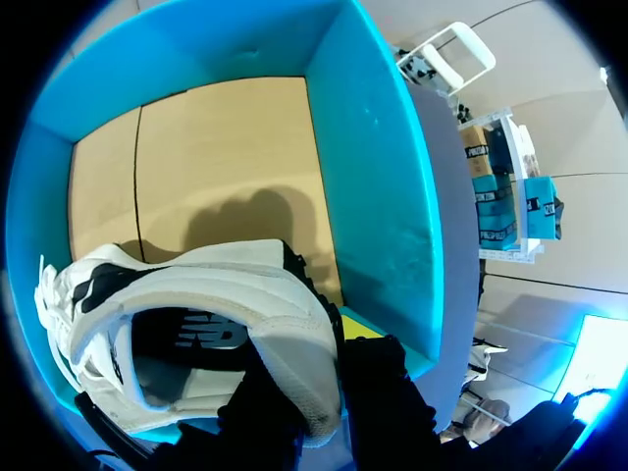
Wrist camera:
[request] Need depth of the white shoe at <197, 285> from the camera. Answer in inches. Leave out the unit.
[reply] 2.9
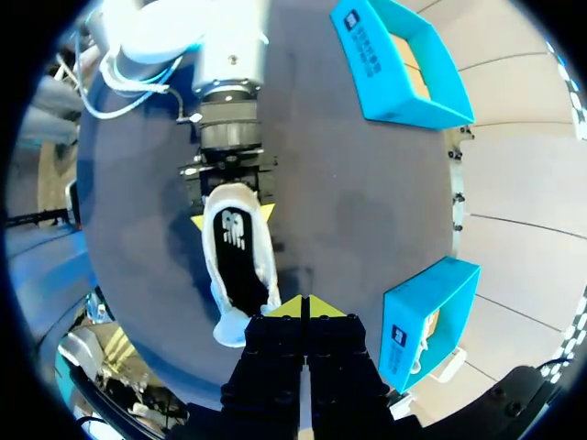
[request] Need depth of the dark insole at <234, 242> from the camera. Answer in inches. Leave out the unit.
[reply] 10.5
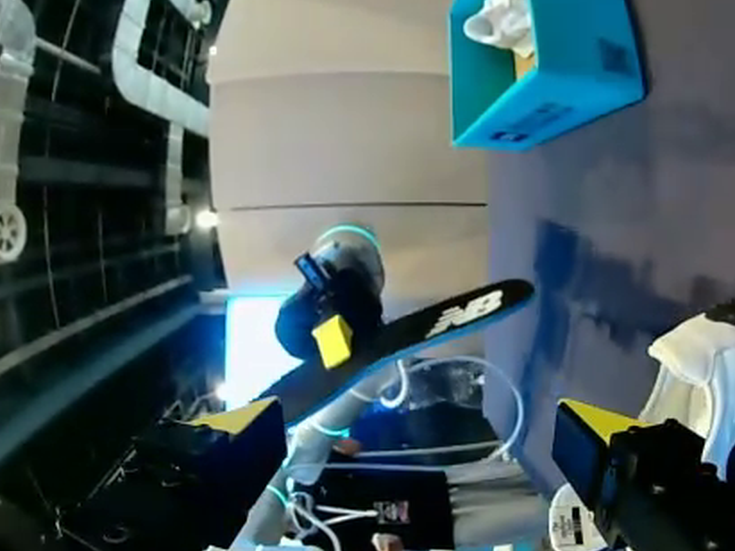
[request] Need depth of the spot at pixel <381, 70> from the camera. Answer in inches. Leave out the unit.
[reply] 62.9
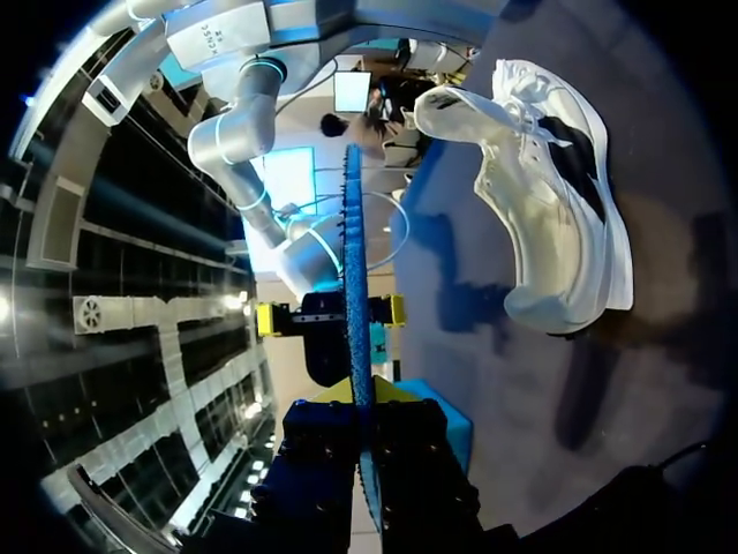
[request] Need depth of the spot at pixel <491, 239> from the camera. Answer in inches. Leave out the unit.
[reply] 13.6
